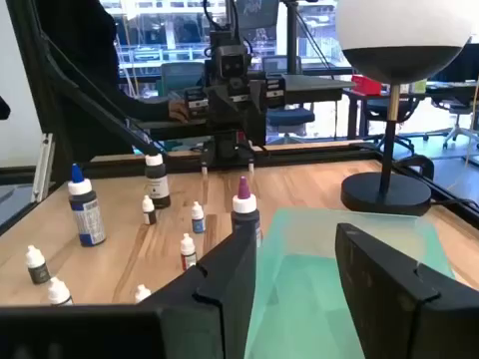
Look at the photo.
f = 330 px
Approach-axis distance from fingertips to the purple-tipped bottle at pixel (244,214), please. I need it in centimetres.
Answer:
24 cm
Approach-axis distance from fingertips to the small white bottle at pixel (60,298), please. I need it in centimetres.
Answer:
17 cm
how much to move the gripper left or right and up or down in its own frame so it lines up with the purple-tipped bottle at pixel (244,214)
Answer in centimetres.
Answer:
Left by 4 cm, down by 11 cm
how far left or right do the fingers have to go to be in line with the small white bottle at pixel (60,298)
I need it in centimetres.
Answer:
Left by 22 cm
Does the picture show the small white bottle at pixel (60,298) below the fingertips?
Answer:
Yes
